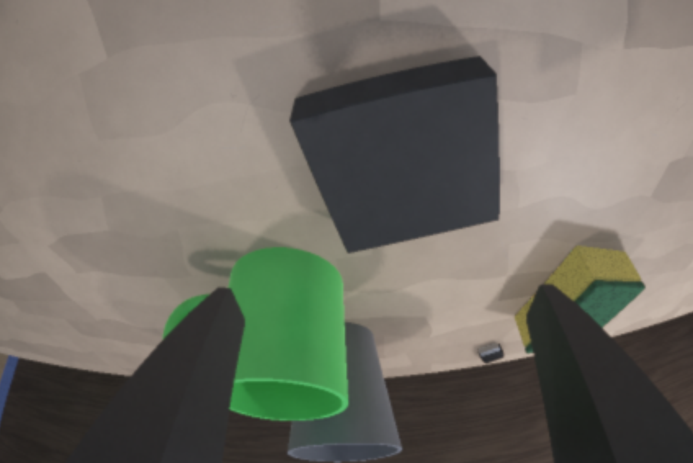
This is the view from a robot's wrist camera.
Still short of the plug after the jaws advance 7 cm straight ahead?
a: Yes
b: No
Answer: a
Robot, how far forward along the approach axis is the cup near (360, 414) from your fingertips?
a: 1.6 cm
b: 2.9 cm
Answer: b
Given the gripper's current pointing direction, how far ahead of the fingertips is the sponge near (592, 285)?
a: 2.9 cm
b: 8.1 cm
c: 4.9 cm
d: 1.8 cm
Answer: b
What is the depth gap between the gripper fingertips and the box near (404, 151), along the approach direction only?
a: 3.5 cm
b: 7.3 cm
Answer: b
